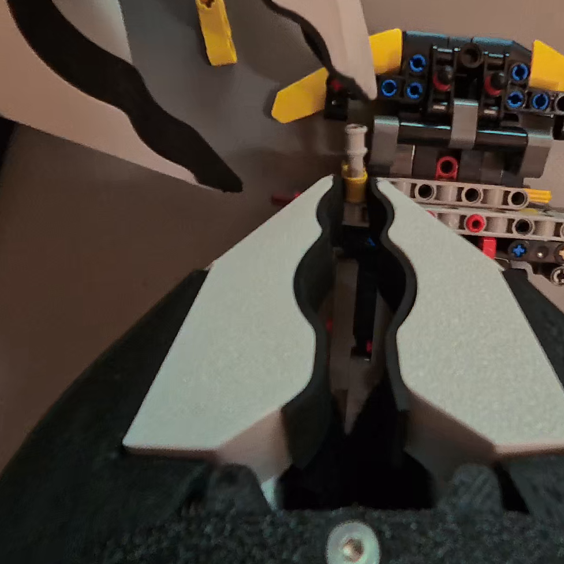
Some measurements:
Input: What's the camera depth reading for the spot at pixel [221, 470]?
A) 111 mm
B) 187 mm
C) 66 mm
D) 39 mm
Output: C
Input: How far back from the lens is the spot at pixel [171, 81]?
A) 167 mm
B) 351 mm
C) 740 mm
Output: A
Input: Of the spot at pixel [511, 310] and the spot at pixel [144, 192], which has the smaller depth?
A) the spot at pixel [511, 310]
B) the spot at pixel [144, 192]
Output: A
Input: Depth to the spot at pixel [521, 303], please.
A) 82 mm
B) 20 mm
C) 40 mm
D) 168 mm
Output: A
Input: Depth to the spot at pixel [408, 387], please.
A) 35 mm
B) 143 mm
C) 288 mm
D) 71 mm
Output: D
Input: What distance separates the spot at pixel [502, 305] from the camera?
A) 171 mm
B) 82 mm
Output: B
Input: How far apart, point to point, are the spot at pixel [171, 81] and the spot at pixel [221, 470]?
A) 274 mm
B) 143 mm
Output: B
